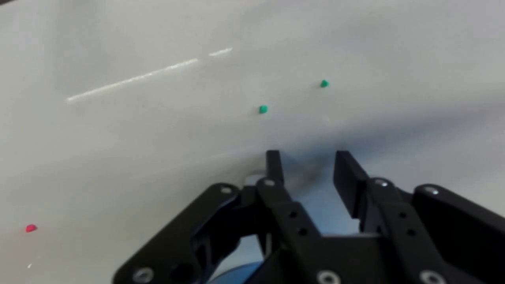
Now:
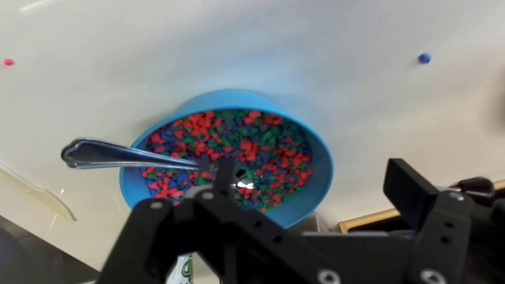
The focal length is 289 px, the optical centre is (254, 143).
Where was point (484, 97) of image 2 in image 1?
out of view
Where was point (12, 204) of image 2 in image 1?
out of view
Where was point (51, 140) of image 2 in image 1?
out of view
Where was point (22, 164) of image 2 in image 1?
out of view
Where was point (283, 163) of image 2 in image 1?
out of view
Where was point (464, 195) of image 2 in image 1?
on the gripper
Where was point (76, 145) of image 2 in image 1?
out of view
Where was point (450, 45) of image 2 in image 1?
out of view
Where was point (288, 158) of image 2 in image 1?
out of view
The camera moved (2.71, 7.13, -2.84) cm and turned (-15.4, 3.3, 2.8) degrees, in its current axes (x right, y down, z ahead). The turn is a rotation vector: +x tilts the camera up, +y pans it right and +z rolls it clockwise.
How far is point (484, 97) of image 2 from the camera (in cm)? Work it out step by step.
In image 1: out of view, so can't triangulate
Depth ≈ 29.0 cm
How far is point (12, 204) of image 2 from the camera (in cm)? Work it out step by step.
In image 1: out of view, so can't triangulate
Depth ≈ 33.5 cm
